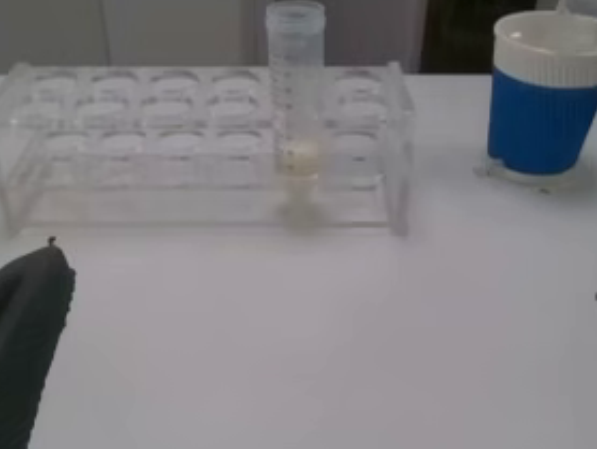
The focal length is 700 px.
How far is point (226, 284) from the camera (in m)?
0.37
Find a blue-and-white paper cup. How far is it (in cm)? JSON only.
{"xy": [552, 71], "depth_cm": 40.3}
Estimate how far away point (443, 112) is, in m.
0.54
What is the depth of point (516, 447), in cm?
28.9
